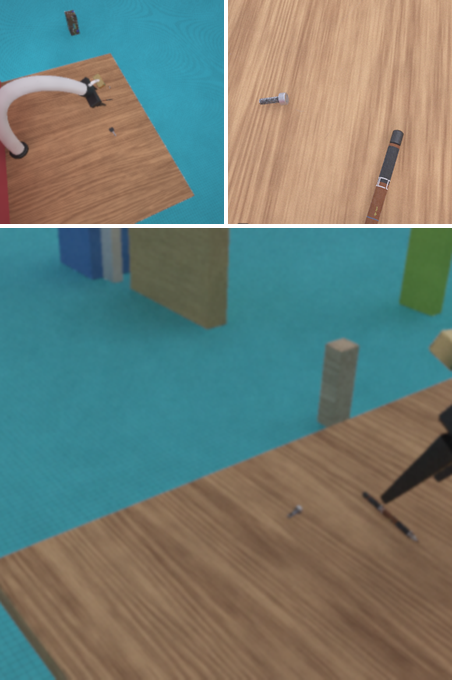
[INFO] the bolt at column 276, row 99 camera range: 23.3cm.
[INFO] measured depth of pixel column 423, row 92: 21.5cm.
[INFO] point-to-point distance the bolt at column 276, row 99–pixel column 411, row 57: 10.6cm.
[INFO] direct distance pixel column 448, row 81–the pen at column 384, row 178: 8.2cm.
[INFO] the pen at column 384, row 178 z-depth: 19.0cm.
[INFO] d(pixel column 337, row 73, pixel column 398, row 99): 5.2cm.
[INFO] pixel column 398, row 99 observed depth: 21.8cm.
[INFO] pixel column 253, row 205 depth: 21.2cm.
